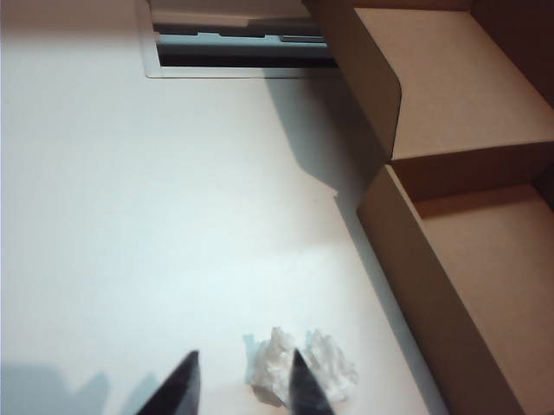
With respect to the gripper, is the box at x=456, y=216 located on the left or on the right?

Right.

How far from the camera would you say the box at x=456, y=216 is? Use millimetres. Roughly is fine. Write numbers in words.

Three hundred thirty-six millimetres.

